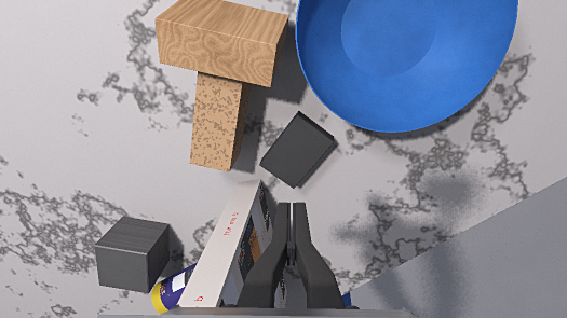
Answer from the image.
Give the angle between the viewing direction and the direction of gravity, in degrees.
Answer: 24°
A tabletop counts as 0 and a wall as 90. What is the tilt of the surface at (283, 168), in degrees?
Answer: 0°
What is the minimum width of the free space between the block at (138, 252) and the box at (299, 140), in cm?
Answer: 15.6 centimetres
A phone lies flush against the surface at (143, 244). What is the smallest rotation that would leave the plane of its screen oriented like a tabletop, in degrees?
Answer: 90°
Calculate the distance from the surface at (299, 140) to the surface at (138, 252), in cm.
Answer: 22.0 centimetres
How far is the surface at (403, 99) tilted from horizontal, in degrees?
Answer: 48°
